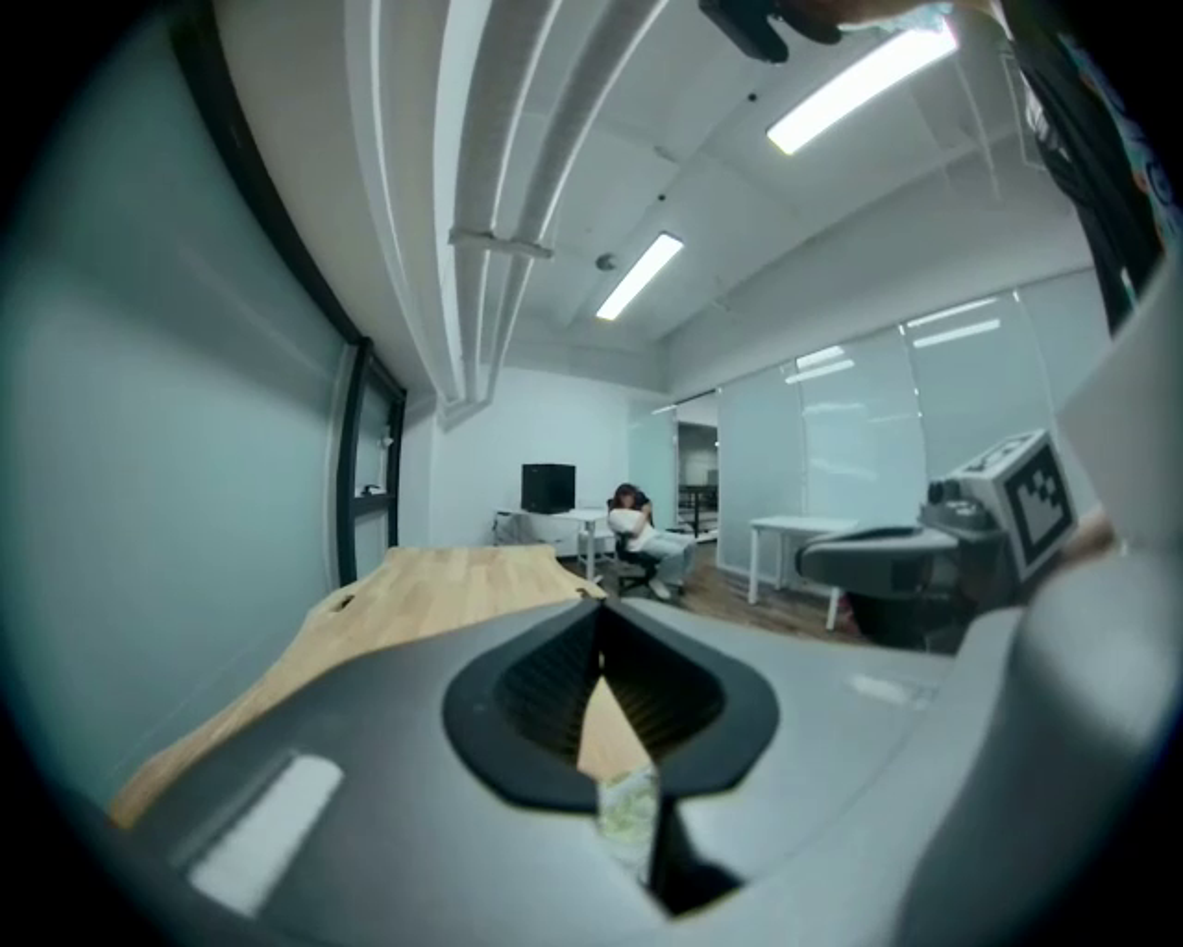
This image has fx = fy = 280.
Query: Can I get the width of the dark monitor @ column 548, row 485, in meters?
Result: About 0.545 meters.
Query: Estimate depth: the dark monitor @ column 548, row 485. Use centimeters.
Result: About 275.2 centimeters.
